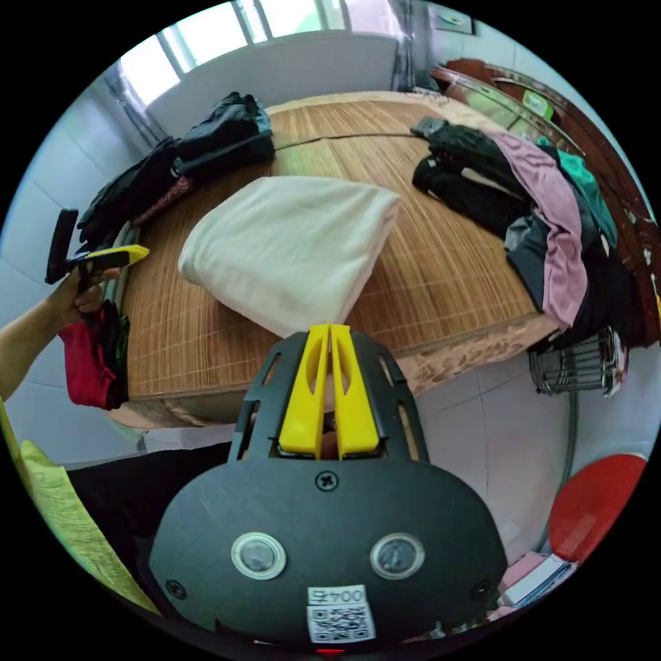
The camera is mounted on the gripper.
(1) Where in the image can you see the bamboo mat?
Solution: x=441, y=268
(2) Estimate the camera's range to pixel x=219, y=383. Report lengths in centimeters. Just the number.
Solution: 36.2
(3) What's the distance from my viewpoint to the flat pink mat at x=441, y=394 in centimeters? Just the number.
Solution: Not in this picture.
